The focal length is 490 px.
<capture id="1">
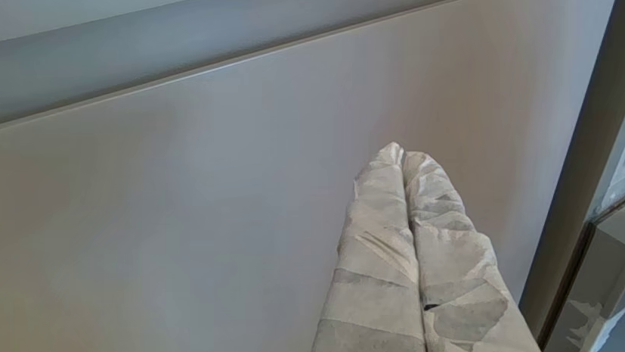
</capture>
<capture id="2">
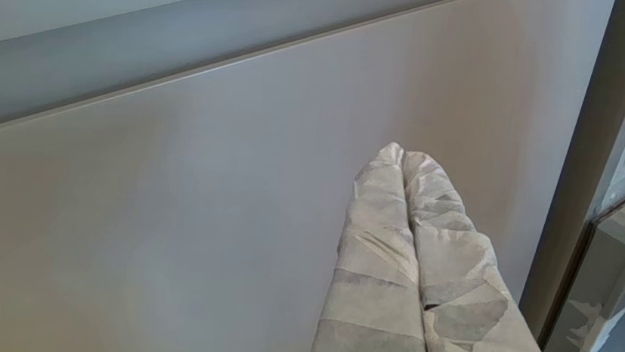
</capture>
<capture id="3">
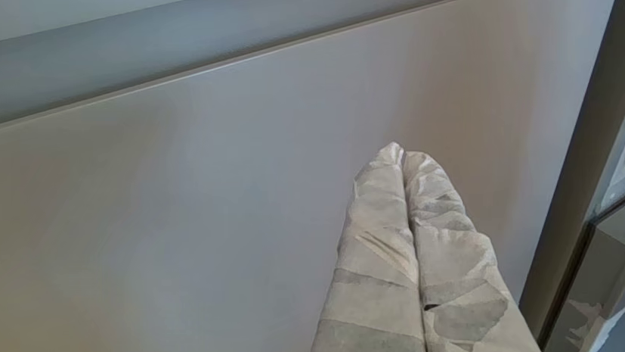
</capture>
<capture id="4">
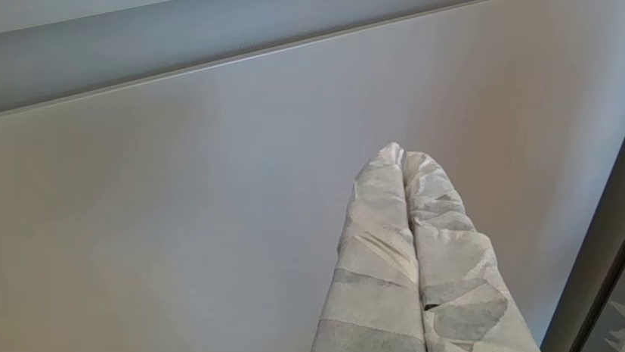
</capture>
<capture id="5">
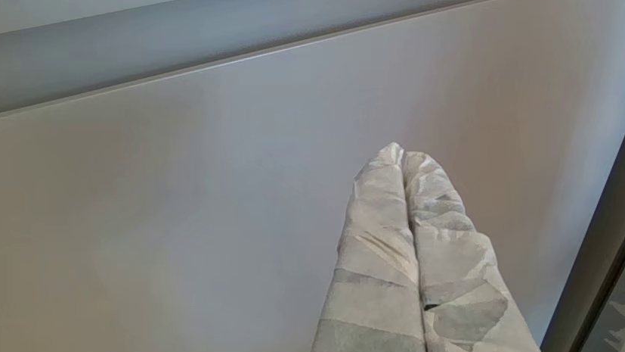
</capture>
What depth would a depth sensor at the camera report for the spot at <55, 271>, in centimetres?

25.4 centimetres.

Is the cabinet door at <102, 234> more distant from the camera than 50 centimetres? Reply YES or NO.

NO.

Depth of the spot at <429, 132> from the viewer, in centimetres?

32.1 centimetres.

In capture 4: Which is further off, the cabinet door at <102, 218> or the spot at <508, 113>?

The spot at <508, 113>.

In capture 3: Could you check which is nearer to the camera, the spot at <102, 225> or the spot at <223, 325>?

The spot at <102, 225>.

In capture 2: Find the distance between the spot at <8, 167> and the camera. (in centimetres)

20.6 centimetres.

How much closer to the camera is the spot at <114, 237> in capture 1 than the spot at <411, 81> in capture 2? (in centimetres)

5.2 centimetres.

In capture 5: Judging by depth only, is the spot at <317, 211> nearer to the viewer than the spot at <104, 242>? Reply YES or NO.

NO.

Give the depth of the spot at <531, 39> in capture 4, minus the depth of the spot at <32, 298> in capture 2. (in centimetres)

7.4 centimetres.

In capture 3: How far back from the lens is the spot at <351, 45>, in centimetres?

26.4 centimetres.

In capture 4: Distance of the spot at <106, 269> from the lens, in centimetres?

26.4 centimetres.

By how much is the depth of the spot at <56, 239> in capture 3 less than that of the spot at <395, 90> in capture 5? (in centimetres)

5.6 centimetres.

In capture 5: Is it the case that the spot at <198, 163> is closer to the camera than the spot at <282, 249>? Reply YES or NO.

YES.

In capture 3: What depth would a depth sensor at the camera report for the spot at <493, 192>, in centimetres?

42.4 centimetres.

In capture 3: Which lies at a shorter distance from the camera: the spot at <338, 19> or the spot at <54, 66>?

The spot at <54, 66>.

